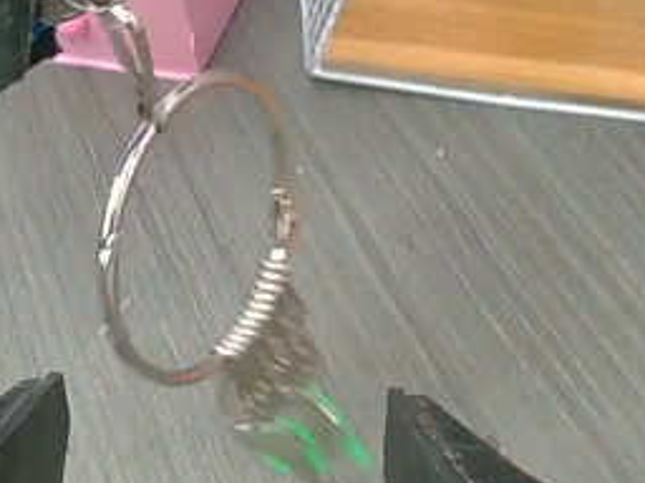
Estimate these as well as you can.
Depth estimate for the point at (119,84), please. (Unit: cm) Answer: Depth: 57.1 centimeters.
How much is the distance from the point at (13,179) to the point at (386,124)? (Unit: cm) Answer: Just about 20.5 centimeters.
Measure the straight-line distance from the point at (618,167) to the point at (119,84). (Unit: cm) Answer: 27.8 centimeters or so.
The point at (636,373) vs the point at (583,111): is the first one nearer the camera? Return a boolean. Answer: True
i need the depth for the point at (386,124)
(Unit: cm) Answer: I'd say 53.4 centimeters.
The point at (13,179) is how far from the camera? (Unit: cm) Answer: Depth: 53.2 centimeters.
